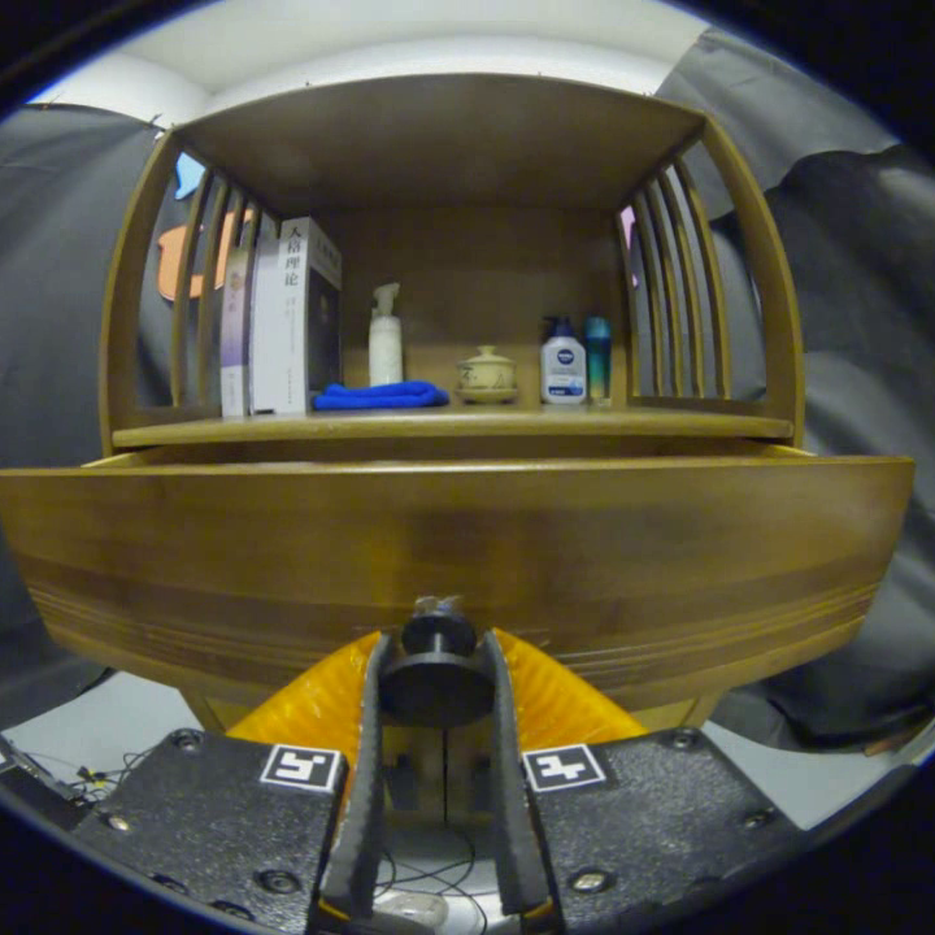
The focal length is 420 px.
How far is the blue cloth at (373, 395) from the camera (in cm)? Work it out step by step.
True size: about 13.9 cm
Opposite edges: (315, 397), (444, 393)
Size in the image = sqrt((444 - 315)^2 + (397 - 393)^2) = 129 px
Distance = focal length * true size / size in the image = 420 * 13.9 / 129 = 45.3 cm
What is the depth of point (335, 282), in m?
0.499
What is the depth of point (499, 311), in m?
0.546
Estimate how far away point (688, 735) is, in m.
0.058
